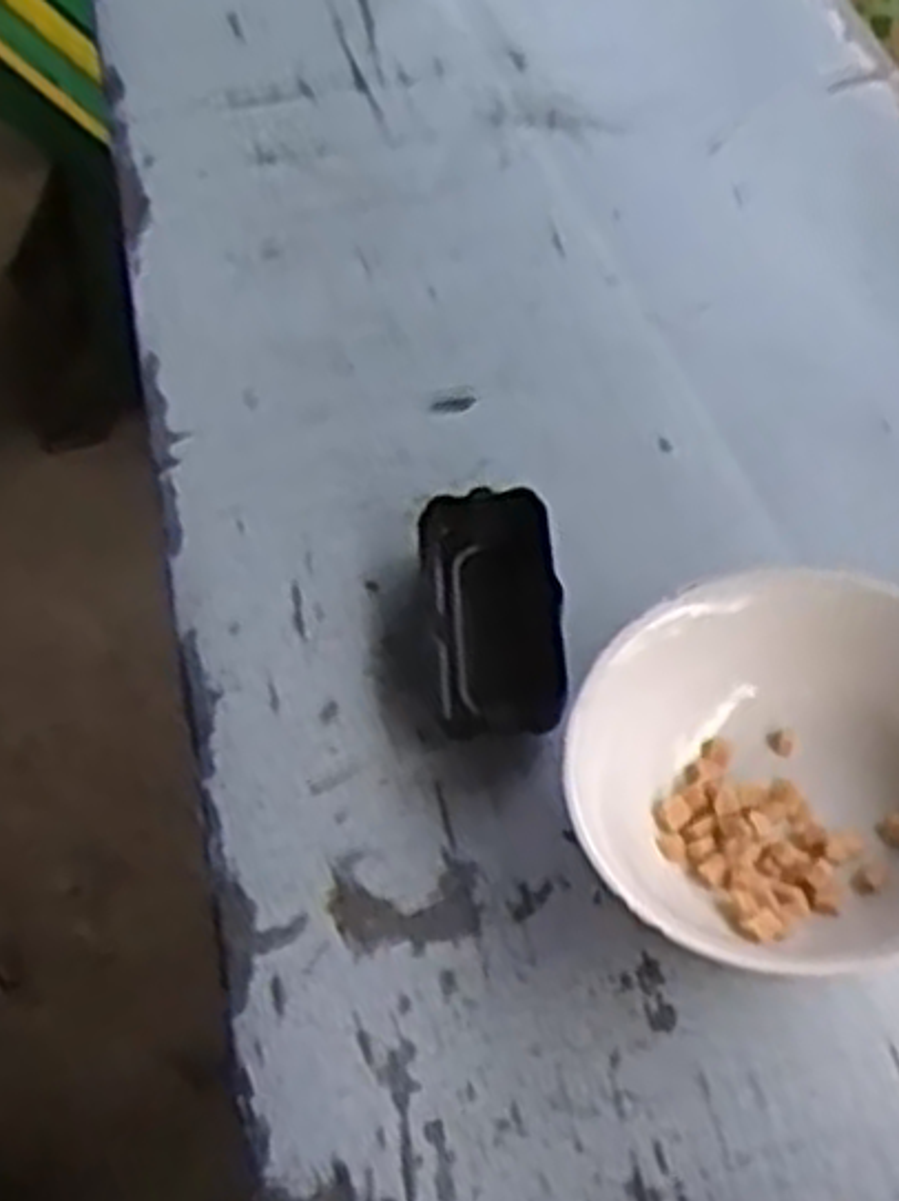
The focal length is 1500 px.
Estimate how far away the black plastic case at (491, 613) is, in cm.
58.1
